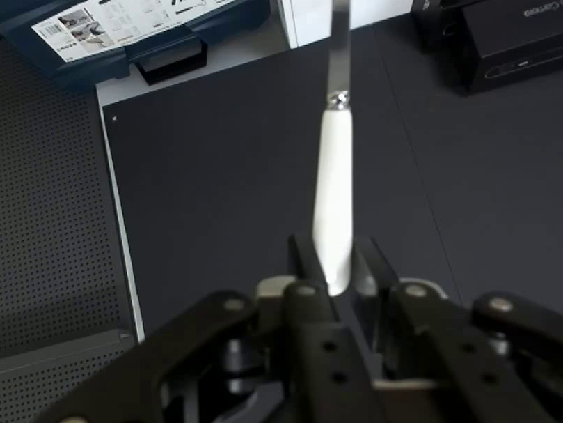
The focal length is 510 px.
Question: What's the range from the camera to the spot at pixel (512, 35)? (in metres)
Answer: 0.658 metres

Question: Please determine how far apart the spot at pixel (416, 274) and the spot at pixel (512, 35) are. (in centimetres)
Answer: 32.7 centimetres

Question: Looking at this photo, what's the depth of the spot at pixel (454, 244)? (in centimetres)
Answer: 71.5 centimetres

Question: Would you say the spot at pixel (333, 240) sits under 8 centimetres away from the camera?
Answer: no

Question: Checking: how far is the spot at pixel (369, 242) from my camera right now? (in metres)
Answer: 0.163 metres

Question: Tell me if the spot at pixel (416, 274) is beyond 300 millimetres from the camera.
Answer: yes

